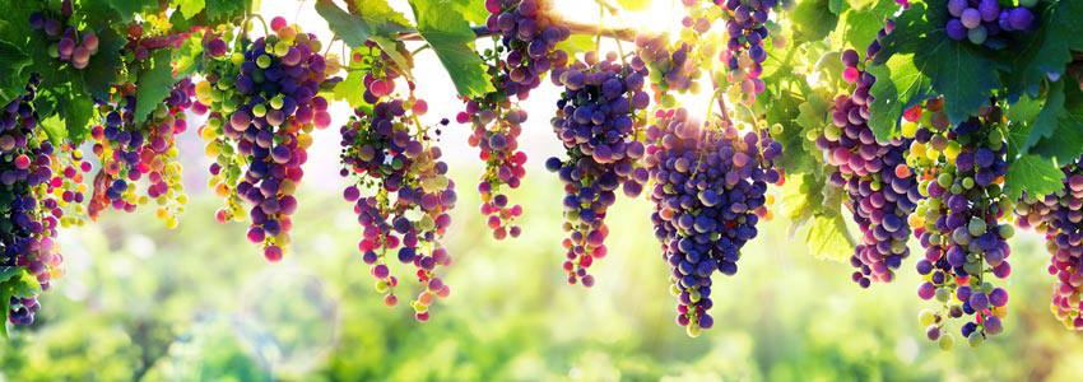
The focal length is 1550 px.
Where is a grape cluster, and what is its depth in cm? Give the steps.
Position in the image: (962, 222)
Opposite edges: (942, 102), (972, 344)
Span in the image = sqrt((972 - 942)^2 + (344 - 102)^2) = 244 px
Real span ≈ 17.2 cm
Distance from the camera = focal length * real span / span in the image = 1550 * 17.2 / 244 = 109.3 cm
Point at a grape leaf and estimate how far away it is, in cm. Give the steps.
Position in the image: (818, 217)
Opposite edges: (794, 176), (844, 260)
Span in the image = sqrt((844 - 794)^2 + (260 - 176)^2) = 98 px
Real span ≈ 8.2 cm
Distance from the camera = focal length * real span / span in the image = 1550 * 8.2 / 98 = 129.7 cm
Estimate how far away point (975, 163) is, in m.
1.09
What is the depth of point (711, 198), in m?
1.12
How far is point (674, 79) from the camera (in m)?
1.14
